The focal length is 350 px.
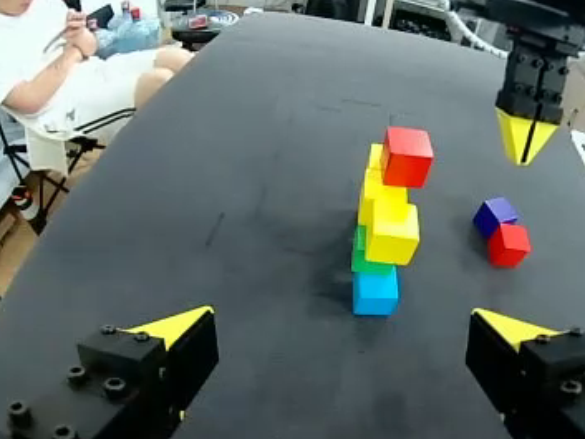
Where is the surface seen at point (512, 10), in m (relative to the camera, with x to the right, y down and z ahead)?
(0.129, -0.124, 0.150)

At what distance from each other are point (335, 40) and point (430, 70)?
0.651 feet

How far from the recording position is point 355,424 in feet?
0.697

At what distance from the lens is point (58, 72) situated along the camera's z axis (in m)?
0.937

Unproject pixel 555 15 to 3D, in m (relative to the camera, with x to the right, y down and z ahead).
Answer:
(0.161, -0.126, 0.143)

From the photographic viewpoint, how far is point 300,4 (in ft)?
8.232

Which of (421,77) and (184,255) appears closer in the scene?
(184,255)

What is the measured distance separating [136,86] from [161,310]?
88.9 centimetres

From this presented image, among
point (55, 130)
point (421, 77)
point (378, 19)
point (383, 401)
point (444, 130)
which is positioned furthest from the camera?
point (378, 19)

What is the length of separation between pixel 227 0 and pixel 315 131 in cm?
292.4

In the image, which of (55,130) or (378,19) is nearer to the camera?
(55,130)

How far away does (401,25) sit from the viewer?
2.287 metres

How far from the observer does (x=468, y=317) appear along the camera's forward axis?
10.43 inches

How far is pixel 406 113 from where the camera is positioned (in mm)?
463

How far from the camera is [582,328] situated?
244mm

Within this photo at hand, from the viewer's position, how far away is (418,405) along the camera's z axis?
0.721 feet

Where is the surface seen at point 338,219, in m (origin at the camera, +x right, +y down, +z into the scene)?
(0.044, 0.000, 0.333)

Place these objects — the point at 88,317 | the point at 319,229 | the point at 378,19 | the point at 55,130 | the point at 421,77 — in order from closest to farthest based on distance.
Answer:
1. the point at 88,317
2. the point at 319,229
3. the point at 421,77
4. the point at 55,130
5. the point at 378,19

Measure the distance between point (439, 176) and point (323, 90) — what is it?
0.222 meters

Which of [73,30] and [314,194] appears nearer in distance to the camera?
[314,194]

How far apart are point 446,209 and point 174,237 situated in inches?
10.86

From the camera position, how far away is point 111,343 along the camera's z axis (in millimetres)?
73

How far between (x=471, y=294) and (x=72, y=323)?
13.81 inches
